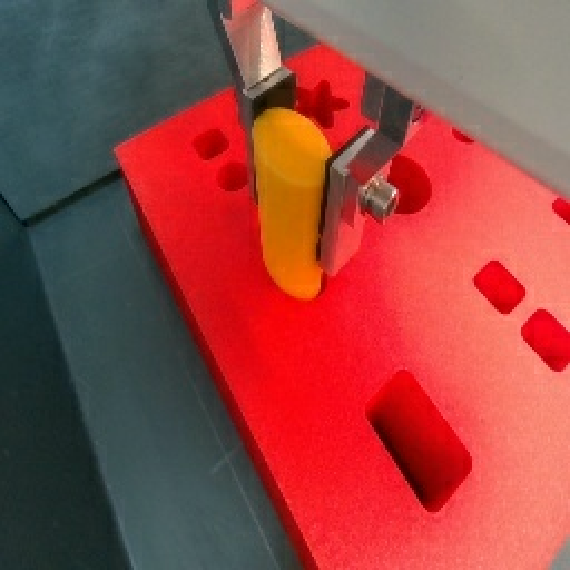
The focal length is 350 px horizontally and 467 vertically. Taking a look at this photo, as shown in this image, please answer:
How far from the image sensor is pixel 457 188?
18.7 centimetres

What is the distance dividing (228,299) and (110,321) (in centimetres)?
9.5

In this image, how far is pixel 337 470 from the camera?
125 mm

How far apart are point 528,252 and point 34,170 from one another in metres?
0.301

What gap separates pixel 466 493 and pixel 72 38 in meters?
0.301

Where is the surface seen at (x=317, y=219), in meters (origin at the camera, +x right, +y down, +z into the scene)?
(0.014, -0.018, 0.126)

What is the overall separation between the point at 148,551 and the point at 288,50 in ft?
0.982

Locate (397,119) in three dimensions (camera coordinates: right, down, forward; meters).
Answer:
(0.036, -0.038, 0.104)

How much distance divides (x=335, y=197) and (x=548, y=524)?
110mm

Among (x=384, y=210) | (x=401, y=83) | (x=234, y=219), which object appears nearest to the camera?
(x=401, y=83)

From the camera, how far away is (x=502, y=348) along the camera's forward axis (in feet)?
0.476

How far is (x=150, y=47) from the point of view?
0.260 meters

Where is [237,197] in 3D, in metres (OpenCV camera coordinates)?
(-0.022, -0.036, 0.184)

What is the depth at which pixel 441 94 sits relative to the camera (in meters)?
0.066

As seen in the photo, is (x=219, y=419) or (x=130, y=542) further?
(x=219, y=419)

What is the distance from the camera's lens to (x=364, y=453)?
12.7 centimetres

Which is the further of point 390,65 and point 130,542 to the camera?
point 130,542

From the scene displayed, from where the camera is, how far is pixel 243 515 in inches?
6.39

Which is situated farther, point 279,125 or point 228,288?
point 228,288

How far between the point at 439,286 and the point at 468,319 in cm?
1.6

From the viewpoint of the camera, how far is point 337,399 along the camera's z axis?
0.136 metres

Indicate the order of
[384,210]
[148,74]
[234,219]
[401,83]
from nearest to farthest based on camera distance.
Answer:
[401,83], [384,210], [234,219], [148,74]

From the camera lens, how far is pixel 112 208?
0.818 ft
